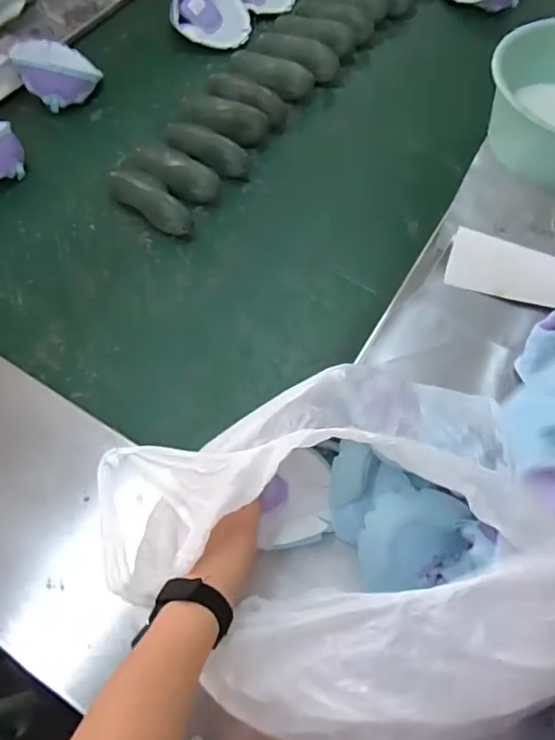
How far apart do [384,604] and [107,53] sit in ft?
3.50

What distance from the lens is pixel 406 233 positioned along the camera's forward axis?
0.83 m

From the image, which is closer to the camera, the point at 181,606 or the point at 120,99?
the point at 181,606

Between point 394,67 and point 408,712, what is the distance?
1.08m

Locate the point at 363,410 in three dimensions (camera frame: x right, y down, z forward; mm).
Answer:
(88, 41, 530)

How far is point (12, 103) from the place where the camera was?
0.90 metres

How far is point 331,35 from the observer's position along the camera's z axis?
38.49 inches

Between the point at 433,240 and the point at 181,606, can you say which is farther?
the point at 433,240

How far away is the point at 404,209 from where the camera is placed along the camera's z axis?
86.0 cm

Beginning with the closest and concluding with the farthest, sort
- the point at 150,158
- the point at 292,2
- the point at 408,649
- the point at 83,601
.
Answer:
the point at 408,649 < the point at 83,601 < the point at 150,158 < the point at 292,2

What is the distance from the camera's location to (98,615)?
561 millimetres

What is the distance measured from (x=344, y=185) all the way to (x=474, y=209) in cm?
21.6

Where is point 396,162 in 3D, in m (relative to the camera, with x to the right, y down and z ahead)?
(0.211, -0.366, 0.914)

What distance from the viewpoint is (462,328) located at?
0.72 m

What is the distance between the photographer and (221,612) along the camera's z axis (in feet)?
1.48

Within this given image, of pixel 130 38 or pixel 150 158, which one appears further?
pixel 130 38

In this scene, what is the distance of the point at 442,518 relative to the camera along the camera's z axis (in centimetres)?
53.6

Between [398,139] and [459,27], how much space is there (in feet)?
1.31

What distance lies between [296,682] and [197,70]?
3.389ft

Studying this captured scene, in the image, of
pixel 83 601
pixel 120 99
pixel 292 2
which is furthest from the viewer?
pixel 292 2

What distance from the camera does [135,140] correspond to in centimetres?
91.7

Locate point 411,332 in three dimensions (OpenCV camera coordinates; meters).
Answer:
(0.187, -0.052, 0.722)

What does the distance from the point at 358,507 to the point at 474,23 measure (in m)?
1.11
